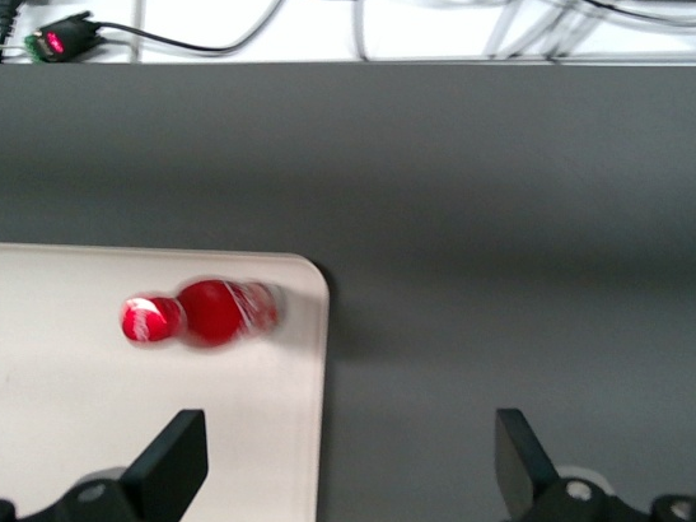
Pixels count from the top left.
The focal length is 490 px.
Would the bottle seen at <210, 312> remain out ahead of the end effector after it moves 400 mm forward?
[A] Yes
[B] No
[B] No
Relative to the claw's center line in the wrist camera, how far up or down is the tray seen at <40, 428>?
[A] 152 mm up
[B] 152 mm down
[B] 152 mm down
Relative to my gripper, is the tray seen at <40, 428> on the left or the right?
[A] left
[B] right
[A] left
Check: the bottle seen at <210, 312> lies to the left of the end effector?
[A] No
[B] Yes
[B] Yes
